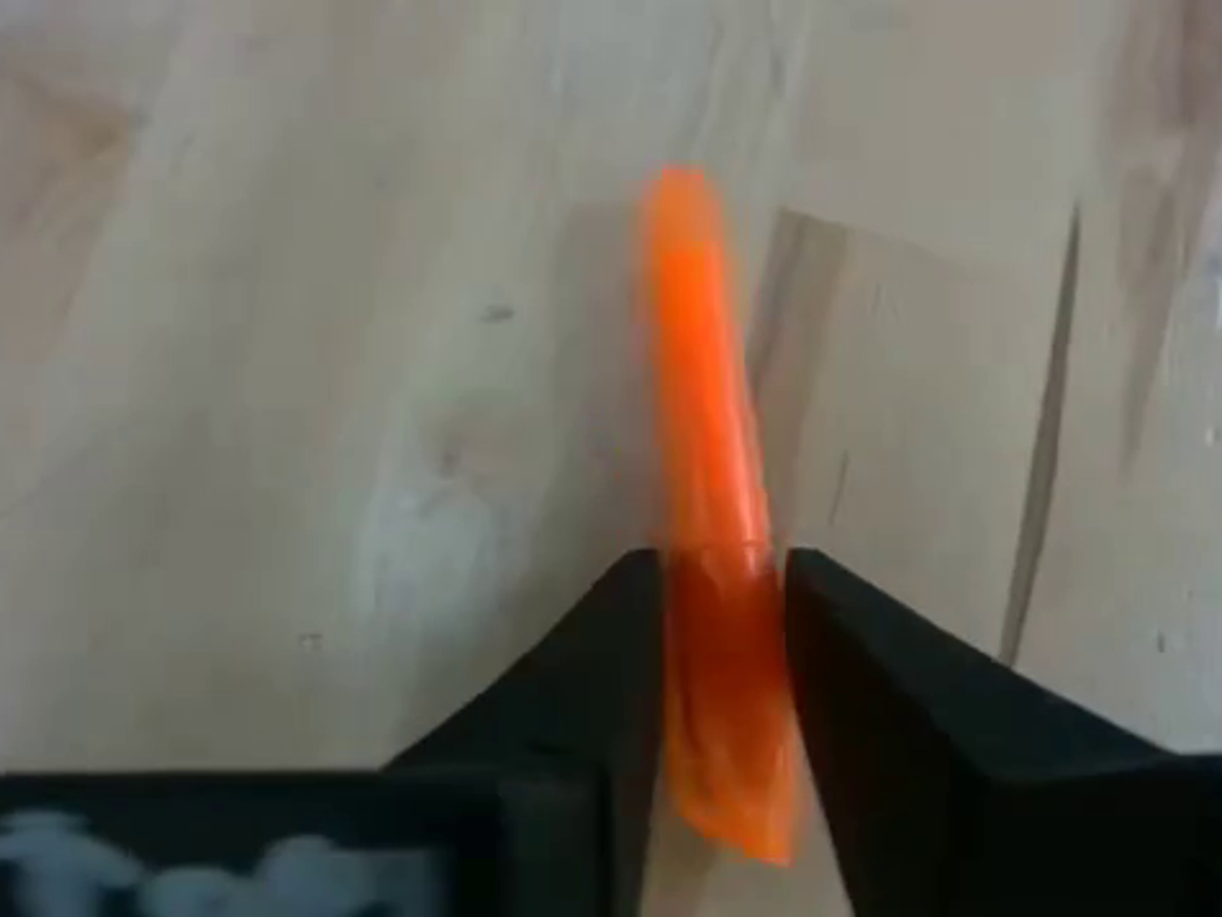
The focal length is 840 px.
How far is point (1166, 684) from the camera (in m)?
0.113
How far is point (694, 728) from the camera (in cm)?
10.1
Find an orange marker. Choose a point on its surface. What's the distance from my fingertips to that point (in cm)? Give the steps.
Where the fingertips would meet: pixel (739, 591), depth ≈ 10.9 cm
Orange marker: pixel (704, 381), depth ≈ 10.8 cm
Forward = object depth − fingertip depth = 10.8 − 10.9 = -0.1 cm
Right of the fingertips ≈ -0.5 cm
Down from the fingertips ≈ -2.7 cm
Straight-line distance = √(forward² + right² + down²) = √((-0.1)² + (-0.5)² + (-2.7)²) = 2.7 cm
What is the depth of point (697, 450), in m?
0.107
